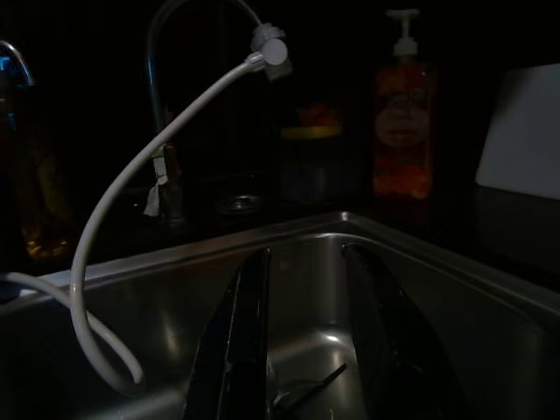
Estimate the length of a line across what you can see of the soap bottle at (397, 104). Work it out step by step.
Real size ≈ 8.4 cm
Endpoints: (375, 103), (432, 106)
Size in pixels = √((432 − 375)² + (106 − 103)²) = 57 px
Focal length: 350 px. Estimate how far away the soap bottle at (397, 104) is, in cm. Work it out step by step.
Depth = focal length × real size / size in pixels = 350 × 8.4 / 57 = 51.6 cm
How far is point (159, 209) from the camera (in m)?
0.51
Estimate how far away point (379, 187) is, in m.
0.59
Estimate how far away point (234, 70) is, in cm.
40.1
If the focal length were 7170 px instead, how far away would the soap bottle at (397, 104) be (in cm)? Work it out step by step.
Depth = focal length × real size / size in pixels = 7170 × 8.4 / 57 = 1056.6 cm
